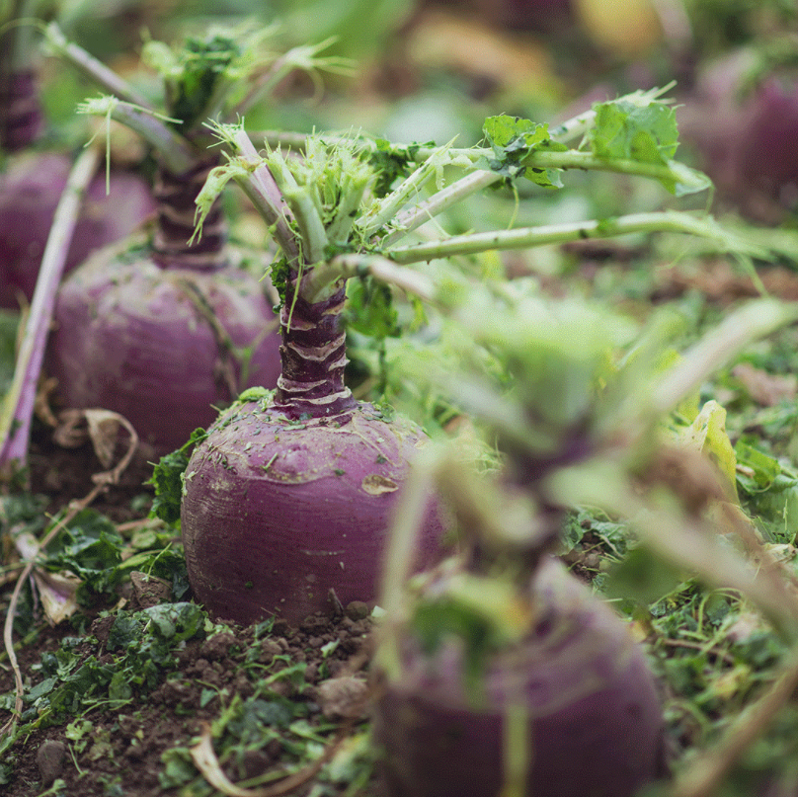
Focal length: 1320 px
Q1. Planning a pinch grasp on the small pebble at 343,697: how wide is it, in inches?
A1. 0.8

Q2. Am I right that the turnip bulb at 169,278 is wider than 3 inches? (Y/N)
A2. Y

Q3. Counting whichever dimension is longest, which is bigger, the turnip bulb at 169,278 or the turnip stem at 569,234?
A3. turnip bulb

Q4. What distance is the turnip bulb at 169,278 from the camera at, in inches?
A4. 30.5

